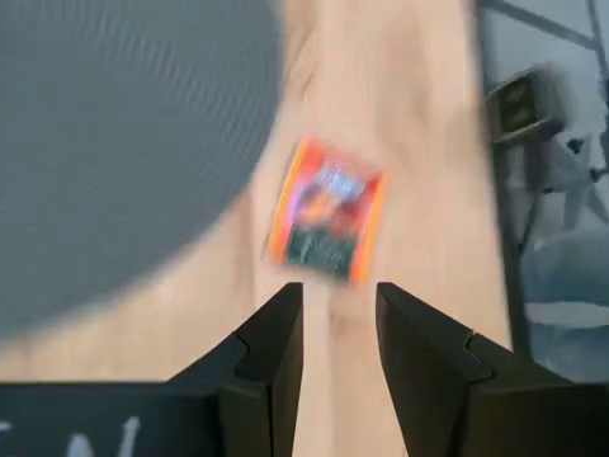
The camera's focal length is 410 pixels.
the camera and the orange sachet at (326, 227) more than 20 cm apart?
yep
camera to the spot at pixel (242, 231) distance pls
Estimated at 23.1 cm.
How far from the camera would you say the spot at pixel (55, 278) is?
Close to 18.7 cm.
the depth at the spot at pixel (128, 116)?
Roughly 21.6 cm.
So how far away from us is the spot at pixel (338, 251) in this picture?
The camera is 25.1 cm from the spot at pixel (338, 251).
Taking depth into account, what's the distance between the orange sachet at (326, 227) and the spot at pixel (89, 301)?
I'd say 13.4 cm.
